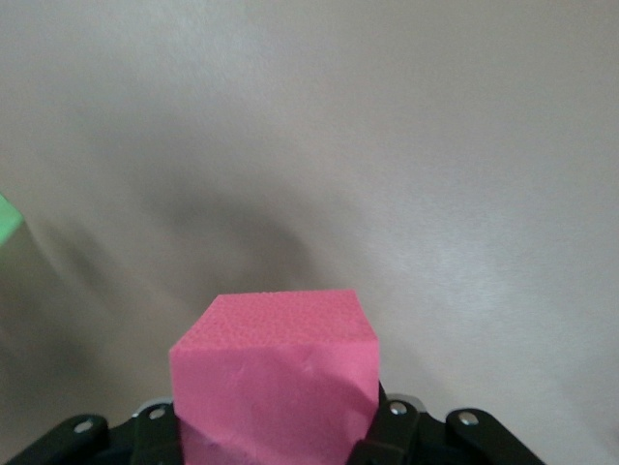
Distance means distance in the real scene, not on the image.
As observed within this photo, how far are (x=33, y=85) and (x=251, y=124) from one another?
164mm

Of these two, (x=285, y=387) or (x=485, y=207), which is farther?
(x=485, y=207)

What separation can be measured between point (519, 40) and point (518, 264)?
14.4 centimetres

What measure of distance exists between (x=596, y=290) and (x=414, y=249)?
118mm

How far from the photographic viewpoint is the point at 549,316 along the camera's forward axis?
0.24 m

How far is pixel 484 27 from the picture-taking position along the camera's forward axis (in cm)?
23.9

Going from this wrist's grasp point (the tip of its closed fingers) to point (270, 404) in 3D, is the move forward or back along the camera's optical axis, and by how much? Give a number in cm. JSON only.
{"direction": "back", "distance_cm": 5.6}

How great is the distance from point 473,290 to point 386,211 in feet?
0.25

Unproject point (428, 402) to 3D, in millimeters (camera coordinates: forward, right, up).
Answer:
(251, 79, -114)

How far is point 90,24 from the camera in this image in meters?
0.26

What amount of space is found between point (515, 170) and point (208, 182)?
0.668 ft

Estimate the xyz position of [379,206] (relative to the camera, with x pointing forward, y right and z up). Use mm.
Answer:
(249, 45, 18)

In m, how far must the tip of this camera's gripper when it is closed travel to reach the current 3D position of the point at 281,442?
0.06

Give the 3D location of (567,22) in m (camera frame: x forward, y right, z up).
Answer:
(0.234, 0.161, 0.133)

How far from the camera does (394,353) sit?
0.25 meters

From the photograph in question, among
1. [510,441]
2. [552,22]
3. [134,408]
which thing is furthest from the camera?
[134,408]

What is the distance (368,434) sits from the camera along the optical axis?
0.10m

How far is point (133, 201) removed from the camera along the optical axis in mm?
265

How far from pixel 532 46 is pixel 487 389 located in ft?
0.74

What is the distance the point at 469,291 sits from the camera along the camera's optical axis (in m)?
0.25

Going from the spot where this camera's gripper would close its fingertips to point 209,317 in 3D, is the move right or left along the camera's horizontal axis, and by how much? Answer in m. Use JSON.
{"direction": "left", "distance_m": 0.026}

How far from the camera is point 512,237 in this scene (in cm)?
24.2

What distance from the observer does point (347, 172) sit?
9.84 inches

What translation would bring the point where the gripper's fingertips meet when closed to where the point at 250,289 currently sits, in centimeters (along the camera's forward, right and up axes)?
(9.5, -3.1, 2.2)

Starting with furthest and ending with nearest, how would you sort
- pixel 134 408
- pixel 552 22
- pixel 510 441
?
pixel 134 408
pixel 552 22
pixel 510 441

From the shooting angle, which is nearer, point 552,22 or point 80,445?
point 80,445
